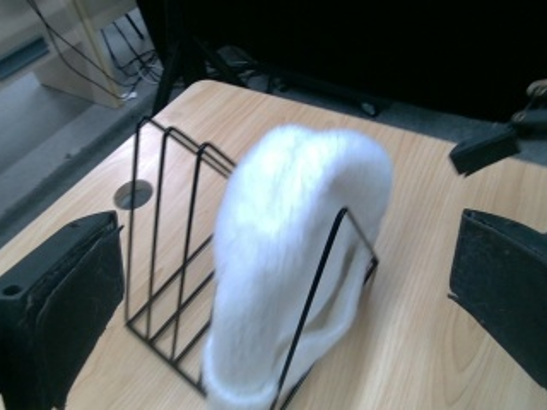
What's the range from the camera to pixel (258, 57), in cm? approx. 157.3 cm
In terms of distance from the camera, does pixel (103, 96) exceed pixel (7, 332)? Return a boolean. true
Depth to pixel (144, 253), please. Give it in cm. approx. 38.9 cm
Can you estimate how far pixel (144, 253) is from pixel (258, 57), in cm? approx. 136.8 cm
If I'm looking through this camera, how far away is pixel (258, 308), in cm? approx. 18.9 cm
